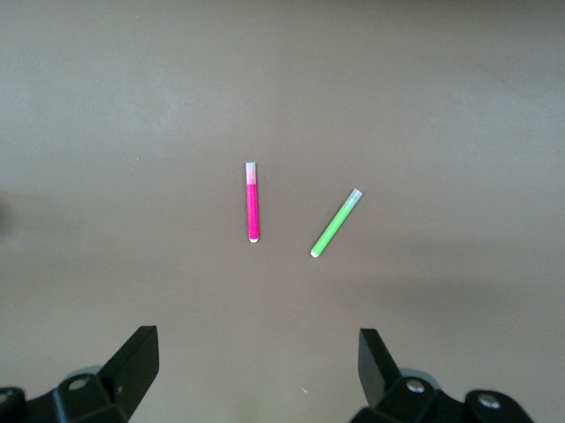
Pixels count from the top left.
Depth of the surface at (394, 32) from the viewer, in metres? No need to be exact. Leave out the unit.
0.52
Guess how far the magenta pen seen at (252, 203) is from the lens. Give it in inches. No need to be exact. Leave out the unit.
22
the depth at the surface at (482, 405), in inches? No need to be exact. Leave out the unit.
4
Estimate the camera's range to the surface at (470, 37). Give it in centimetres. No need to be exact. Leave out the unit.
52
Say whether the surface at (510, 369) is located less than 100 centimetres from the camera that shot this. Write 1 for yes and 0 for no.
1
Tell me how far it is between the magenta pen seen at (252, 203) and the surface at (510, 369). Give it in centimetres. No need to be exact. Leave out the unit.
55
